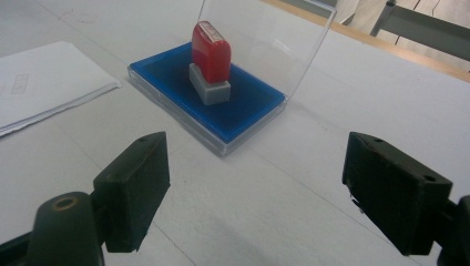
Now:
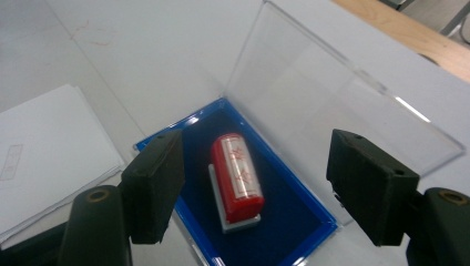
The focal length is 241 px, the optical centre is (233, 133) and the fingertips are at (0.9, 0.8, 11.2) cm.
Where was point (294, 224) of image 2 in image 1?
[255, 99]
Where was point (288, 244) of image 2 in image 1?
[252, 108]
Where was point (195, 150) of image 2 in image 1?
[176, 66]
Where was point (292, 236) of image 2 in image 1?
[254, 104]
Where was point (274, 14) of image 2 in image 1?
out of view
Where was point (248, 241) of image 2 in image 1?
[224, 108]
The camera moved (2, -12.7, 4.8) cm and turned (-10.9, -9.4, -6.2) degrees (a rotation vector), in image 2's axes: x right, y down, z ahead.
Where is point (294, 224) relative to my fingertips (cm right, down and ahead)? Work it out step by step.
In image 1: (255, 99)
Lens distortion: small
With the camera's turn undone = (255, 99) rotated by (10.9, 9.4, 6.2) degrees = (304, 54)
Disparity in y = 54 - 224 = -170 px
Pixels from centre = 54 - 133 = -79 px
Depth = (focal length * move down - pixels from centre * move ahead) / disparity = (241 * (-12.7) - (-79) * 4.8) / (-170) = (-3060.7 - (-379.2)) / (-170) = -2681.5 / (-170) = 15.8 cm
Right of the camera = (x - centre x) * depth / focal length = (294 - 233) * 15.8 / 241 = 4.0 cm
Down from the camera = (y - centre y) * depth / focal length = (224 - 133) * 15.8 / 241 = 6.0 cm
From the fingertips = (right, down, depth) - fingertips = (4.0, 6.0, 15.8) - (0.9, 0.8, 11.2) = (3.1, 5.2, 4.6) cm
Between the fingers? no
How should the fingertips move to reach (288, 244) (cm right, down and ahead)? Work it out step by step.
In image 1: (252, 108)
Lens distortion: small
With the camera's turn undone = (252, 108) rotated by (10.9, 9.4, 6.2) degrees = (300, 63)
Disparity in y = 63 - 244 = -181 px
Pixels from centre = 63 - 133 = -70 px
Depth = (focal length * move down - pixels from centre * move ahead) / disparity = (241 * (-12.7) - (-70) * 4.8) / (-181) = (-3060.7 - (-336)) / (-181) = -2724.7 / (-181) = 15.1 cm
Right of the camera = (x - centre x) * depth / focal length = (288 - 233) * 15.1 / 241 = 3.4 cm
Down from the camera = (y - centre y) * depth / focal length = (244 - 133) * 15.1 / 241 = 7.0 cm
From the fingertips = (right, down, depth) - fingertips = (3.4, 7.0, 15.1) - (0.9, 0.8, 11.2) = (2.5, 6.2, 3.9) cm
Between the fingers? no
